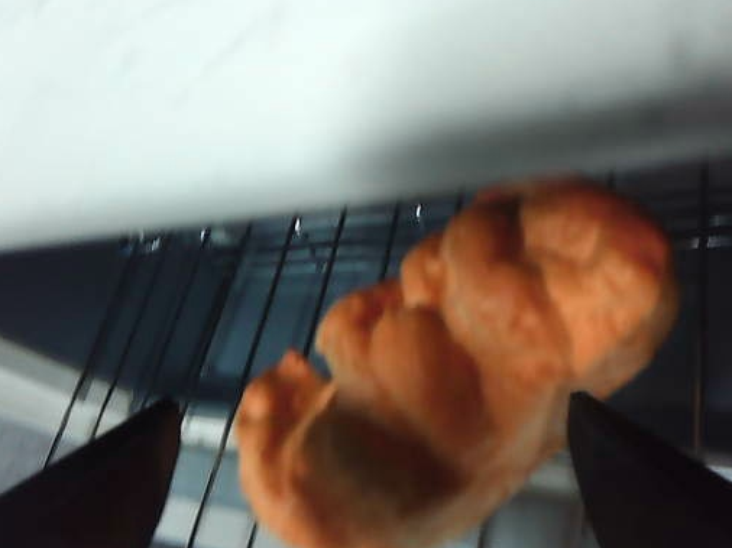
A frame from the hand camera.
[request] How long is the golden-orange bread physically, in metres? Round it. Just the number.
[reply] 0.10
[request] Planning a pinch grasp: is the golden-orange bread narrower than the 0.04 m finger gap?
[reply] no
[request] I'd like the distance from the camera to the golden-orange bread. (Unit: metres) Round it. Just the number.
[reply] 0.12
